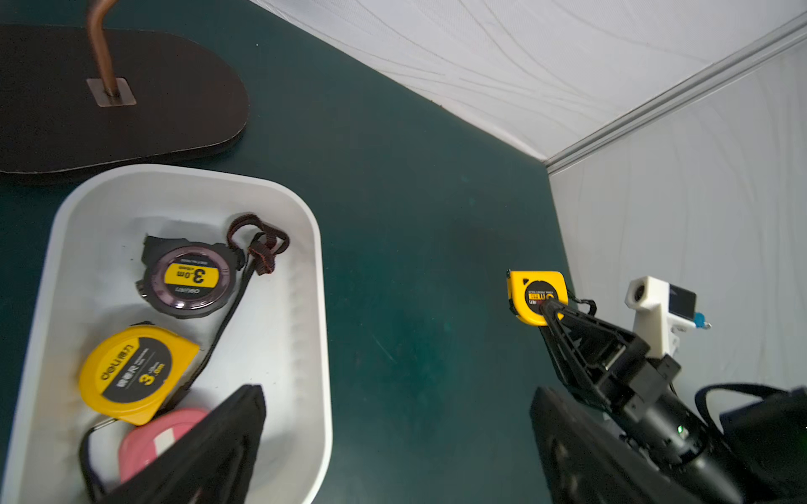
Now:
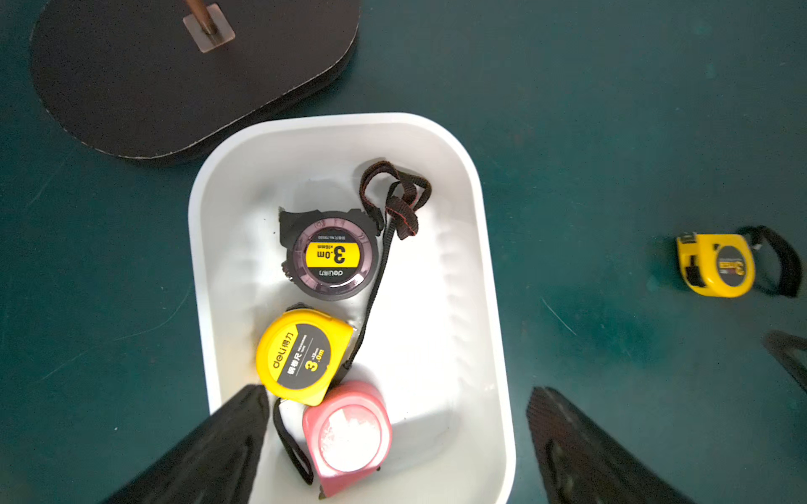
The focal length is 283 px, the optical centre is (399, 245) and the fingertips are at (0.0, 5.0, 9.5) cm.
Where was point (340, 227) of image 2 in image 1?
[204, 254]
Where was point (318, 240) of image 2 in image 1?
[180, 262]
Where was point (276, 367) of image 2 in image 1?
[104, 379]
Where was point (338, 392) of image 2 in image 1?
[171, 411]
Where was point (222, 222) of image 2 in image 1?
[83, 240]
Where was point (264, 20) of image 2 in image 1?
[165, 100]
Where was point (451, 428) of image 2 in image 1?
[285, 451]
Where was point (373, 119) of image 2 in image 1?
[248, 181]
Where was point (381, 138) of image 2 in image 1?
[252, 197]
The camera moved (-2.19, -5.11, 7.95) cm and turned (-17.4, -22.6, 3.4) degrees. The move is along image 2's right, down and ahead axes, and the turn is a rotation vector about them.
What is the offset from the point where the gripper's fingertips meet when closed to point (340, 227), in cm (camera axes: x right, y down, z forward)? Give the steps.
Same point in image 1: (204, 254)
Lens distortion: small
With the camera's turn undone = (204, 254) rotated by (17.4, 22.6, -3.4) degrees = (335, 178)
Disparity in y = 178 - 227 = -49 px
Pixels from centre = 178 - 245 = -67 px
Depth = (focal length × move down - pixels from centre × move ahead) / disparity = (283 × (-5.11) - (-67) × 7.95) / (-49) = (-1446.13 - (-532.65)) / (-49) = -913.48 / (-49) = 18.6 cm
Right of the camera = (x - centre x) × depth / focal length = (340 - 399) × 18.6 / 283 = -3.9 cm
Down from the camera = (y - centre y) × depth / focal length = (227 - 245) × 18.6 / 283 = -1.2 cm
Offset = (right, down, depth) - fingertips = (-3.9, -1.2, 18.6) - (0.0, 5.0, 9.5) = (-3.9, -6.2, 9.1) cm
Between the fingers? no
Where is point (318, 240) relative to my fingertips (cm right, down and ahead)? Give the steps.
Same point in image 1: (180, 262)
Lens distortion: small
With the camera's turn undone = (180, 262) rotated by (17.4, 22.6, -3.4) degrees = (319, 187)
Disparity in y = 187 - 240 = -53 px
Pixels from centre = 187 - 245 = -58 px
Depth = (focal length × move down - pixels from centre × move ahead) / disparity = (283 × (-5.11) - (-58) × 7.95) / (-53) = (-1446.13 - (-461.1)) / (-53) = -985.03 / (-53) = 18.6 cm
Right of the camera = (x - centre x) × depth / focal length = (318 - 399) × 18.6 / 283 = -5.3 cm
Down from the camera = (y - centre y) × depth / focal length = (240 - 245) × 18.6 / 283 = -0.3 cm
Offset = (right, down, depth) - fingertips = (-5.3, -0.3, 18.6) - (0.0, 5.0, 9.5) = (-5.3, -5.3, 9.1) cm
Between the fingers? no
